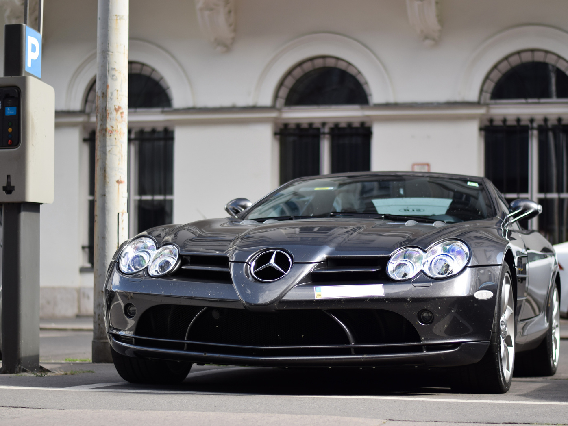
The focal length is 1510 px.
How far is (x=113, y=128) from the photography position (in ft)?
38.2

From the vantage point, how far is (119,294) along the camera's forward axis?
780cm

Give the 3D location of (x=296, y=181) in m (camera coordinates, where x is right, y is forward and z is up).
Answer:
(0.09, 10.71, 0.23)

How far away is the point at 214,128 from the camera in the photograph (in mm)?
23693

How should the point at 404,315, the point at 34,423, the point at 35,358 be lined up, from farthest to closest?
the point at 35,358 → the point at 404,315 → the point at 34,423

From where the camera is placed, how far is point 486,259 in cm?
737

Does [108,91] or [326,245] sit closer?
[326,245]

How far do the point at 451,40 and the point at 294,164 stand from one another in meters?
3.25

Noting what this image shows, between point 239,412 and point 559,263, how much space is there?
12.1 metres

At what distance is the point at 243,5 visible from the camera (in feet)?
77.9

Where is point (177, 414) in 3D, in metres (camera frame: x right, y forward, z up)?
(-0.44, 6.14, -0.82)

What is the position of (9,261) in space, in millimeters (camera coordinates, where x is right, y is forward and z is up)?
(-1737, 9549, -308)

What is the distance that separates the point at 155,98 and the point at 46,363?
13395mm

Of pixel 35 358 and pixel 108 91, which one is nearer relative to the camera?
pixel 35 358

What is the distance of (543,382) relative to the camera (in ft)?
31.4

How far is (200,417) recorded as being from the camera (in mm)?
6001

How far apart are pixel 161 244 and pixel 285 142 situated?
1597cm

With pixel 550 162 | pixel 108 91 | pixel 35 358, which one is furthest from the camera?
pixel 550 162

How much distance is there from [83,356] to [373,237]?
6.46m

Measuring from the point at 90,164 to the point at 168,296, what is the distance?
17.7 metres

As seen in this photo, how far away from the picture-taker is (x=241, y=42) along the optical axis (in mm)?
23840

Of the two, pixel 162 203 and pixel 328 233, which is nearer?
pixel 328 233

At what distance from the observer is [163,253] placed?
7789mm
